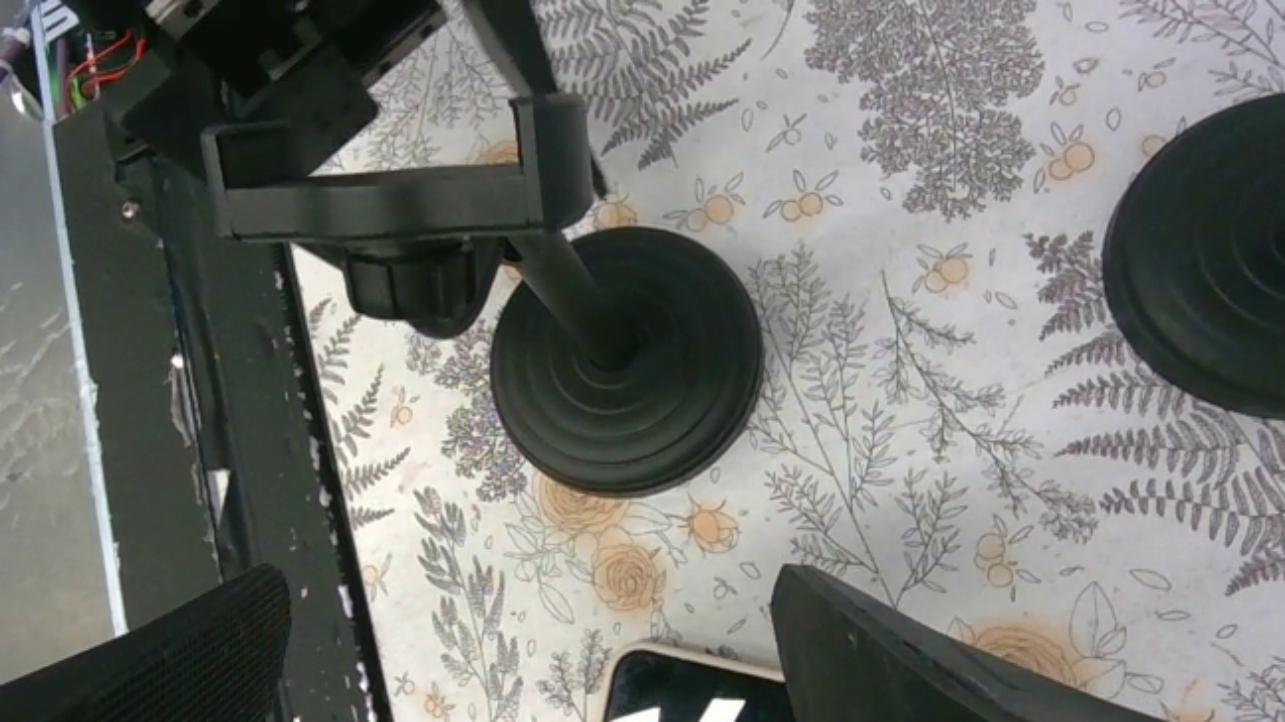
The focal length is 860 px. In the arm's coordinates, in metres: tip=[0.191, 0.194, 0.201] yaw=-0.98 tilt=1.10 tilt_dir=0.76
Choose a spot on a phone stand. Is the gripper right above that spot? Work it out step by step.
Phone stand: at (1232, 262)
Going straight down, the gripper lands at: (697, 621)
Offset right in the picture ~ 0.183 m
Offset up in the picture ~ 0.112 m
Picture right, in the arm's axes = (cos(yaw), sin(yaw)) = (cos(-0.98), sin(-0.98)) = (0.557, -0.830)
Picture up, in the arm's axes = (-sin(yaw), cos(yaw)) = (0.830, 0.557)
Move = offset right * picture right + offset up * picture up = 0.183 * (0.557, -0.830) + 0.112 * (0.830, 0.557) = (0.195, -0.090) m
Target = tip + move = (0.191, 0.194) + (0.195, -0.090) = (0.386, 0.104) m
Distance to move = sqrt(0.195**2 + (-0.090)**2) = 0.215 m
Lined up (within 0.02 m)? 0.215 >= 0.02, so no
